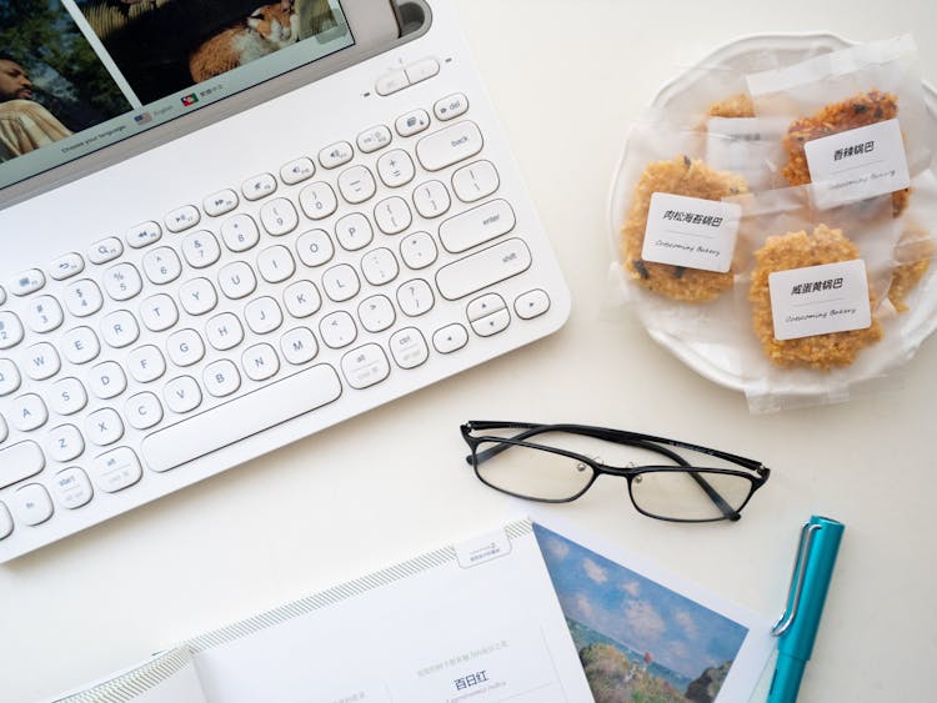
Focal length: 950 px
1. The pen clip — how wide is it in reality?
0.5 cm
2. The crispy rice cracker near (800, 259) — how wide is it in reality?
6.0 cm
3. The clear plastic wrapper near (815, 299) — how wide is it in reality?
6.5 cm
